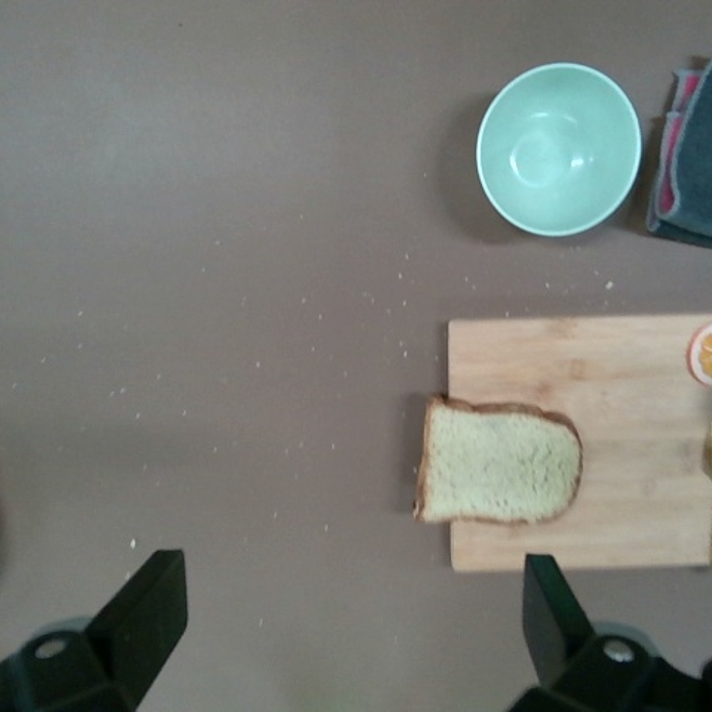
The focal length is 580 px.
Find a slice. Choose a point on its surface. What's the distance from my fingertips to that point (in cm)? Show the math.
Where the fingertips would meet: pixel (360, 567), depth: about 16.4 cm
Slice: pixel (499, 460), depth: about 49.8 cm
Ahead = object depth - fingertip depth = 49.8 - 16.4 = 33.4 cm
Right of the fingertips: about 9.8 cm
Down from the fingertips: about 2.9 cm
Distance = sqrt(ahead^2 + right^2 + down^2) = sqrt(33.4^2 + 9.8^2 + 2.9^2) = 34.9 cm
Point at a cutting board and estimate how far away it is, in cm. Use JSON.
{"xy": [613, 371], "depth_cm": 49.7}
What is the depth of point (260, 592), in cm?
56.5
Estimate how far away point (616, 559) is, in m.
0.538
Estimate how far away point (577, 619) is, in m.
0.116
